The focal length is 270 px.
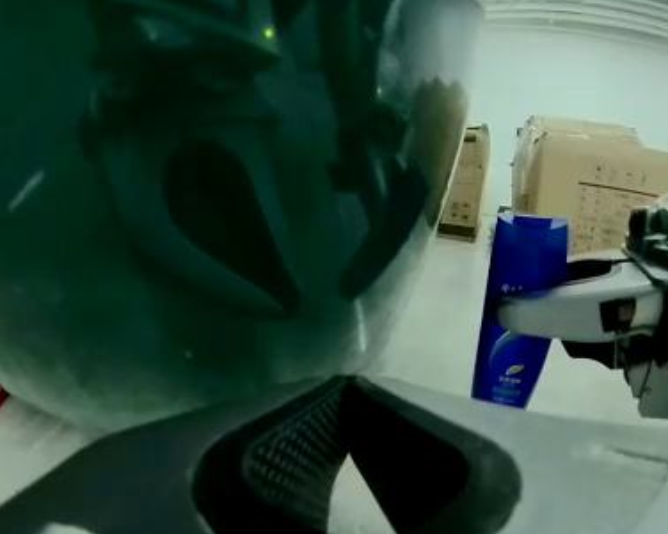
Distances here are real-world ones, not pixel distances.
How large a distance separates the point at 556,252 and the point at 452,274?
0.60m

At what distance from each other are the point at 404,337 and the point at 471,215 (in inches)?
36.78

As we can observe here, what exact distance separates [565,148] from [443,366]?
0.77 metres

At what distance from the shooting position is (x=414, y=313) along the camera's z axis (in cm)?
51.4

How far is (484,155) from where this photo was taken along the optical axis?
1.03m

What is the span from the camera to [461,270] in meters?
0.75

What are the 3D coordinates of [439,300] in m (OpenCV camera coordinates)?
(0.231, 0.076, 0.565)

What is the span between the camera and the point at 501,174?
2734 millimetres

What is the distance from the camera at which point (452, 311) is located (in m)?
0.52

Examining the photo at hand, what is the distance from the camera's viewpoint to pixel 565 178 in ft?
2.07

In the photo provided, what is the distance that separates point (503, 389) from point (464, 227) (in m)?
1.13

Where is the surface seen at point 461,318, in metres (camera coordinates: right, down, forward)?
(0.245, 0.102, 0.489)

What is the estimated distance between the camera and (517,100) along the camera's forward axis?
2.41 meters

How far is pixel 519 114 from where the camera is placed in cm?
245.2

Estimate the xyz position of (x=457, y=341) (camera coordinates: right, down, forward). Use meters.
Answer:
(0.203, 0.126, 0.416)

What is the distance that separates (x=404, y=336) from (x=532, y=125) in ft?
3.83

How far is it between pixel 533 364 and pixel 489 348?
1.48 inches

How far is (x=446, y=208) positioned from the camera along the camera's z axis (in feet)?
3.86
